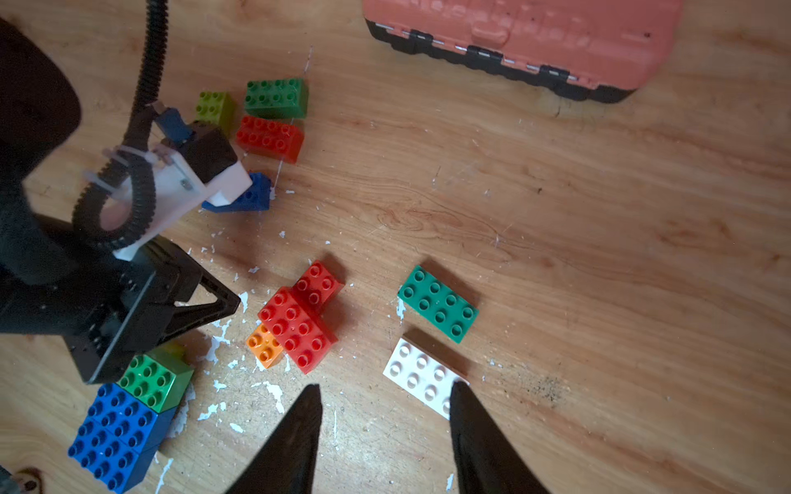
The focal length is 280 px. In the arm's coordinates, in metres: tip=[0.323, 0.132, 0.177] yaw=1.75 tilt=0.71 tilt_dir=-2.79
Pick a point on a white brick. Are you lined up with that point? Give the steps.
White brick: pixel (421, 375)
Spot straight below the gripper: (413, 347)
Error right in the picture ≈ 0.006 m
Error up in the picture ≈ -0.020 m
Picture right, in the arm's axes = (cos(yaw), sin(yaw)) = (cos(1.75), sin(1.75)) = (-0.178, 0.984)
Picture up, in the arm's axes = (-sin(yaw), cos(yaw)) = (-0.984, -0.178)
Move = error right × picture right + error up × picture up = 0.006 × (-0.178, 0.984) + (-0.020) × (-0.984, -0.178) = (0.019, 0.009) m
Goal = tip + move = (0.323, 0.132) + (0.019, 0.009) = (0.342, 0.141) m
Length of the move = √(0.019² + 0.009²) = 0.021 m
Lined up (within 0.02 m)? 0.021 ≥ 0.02, so no
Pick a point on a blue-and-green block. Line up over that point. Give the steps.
Blue-and-green block: pixel (124, 422)
Spot straight below the gripper: (413, 347)
Error right in the picture ≈ -0.247 m
Error up in the picture ≈ -0.062 m
Picture right, in the arm's axes = (cos(yaw), sin(yaw)) = (cos(1.75), sin(1.75)) = (-0.178, 0.984)
Picture up, in the arm's axes = (-sin(yaw), cos(yaw)) = (-0.984, -0.178)
Move = error right × picture right + error up × picture up = -0.247 × (-0.178, 0.984) + (-0.062) × (-0.984, -0.178) = (0.105, -0.232) m
Goal = tip + move = (0.323, 0.132) + (0.105, -0.232) = (0.428, -0.100) m
Length of the move = √(0.105² + (-0.232)²) = 0.255 m
Lined up before moving (within 0.02 m)? 0.255 ≥ 0.02, so no
